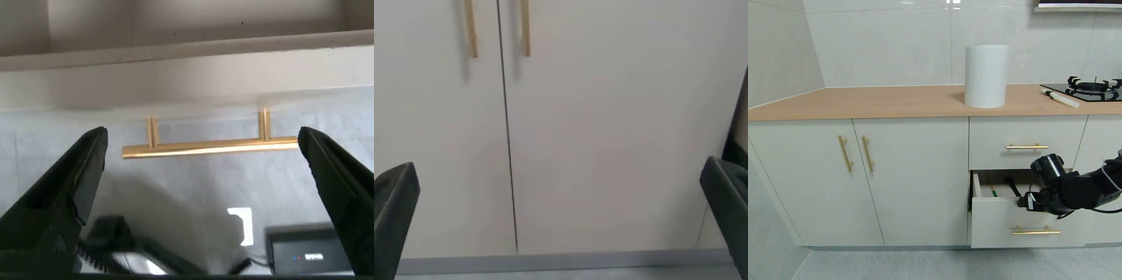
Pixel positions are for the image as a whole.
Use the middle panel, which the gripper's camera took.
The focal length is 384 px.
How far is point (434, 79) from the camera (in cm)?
64.4
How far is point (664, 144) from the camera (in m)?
0.73
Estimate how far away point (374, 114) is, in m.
0.68
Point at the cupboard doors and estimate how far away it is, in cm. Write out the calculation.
Pixel: (630, 103)
Edges: (508, 112), (730, 112)
Size in pixels = 730 - 508 = 222 px
Real size ≈ 40.4 cm
Depth = focal length · real size / size in pixels = 384 · 40.4 / 222 = 69.9 cm
